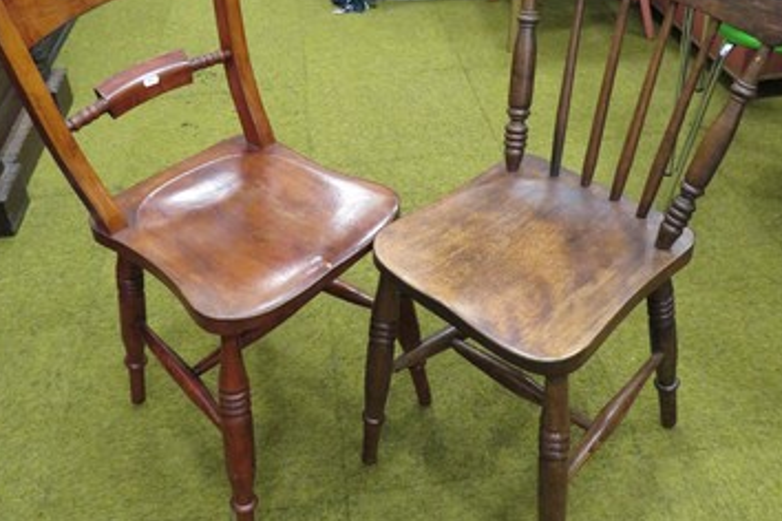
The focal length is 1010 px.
The chair seat at (535, 268): more than 2 ft from the lens or not? Write 1 for yes and 0 for no. -> 1
how far is it the chair seat at (535, 268) to the wooden chair at (582, 199)
Tell me briefly. -> Approximately 0.5 ft.
Tell me if pixel (518, 493) is beyond 3.5 ft from the camera. Write 1 for yes and 0 for no. -> 1
What distance is pixel (758, 197) from the camera at? Tell me briefly. -> Around 6.7 ft.
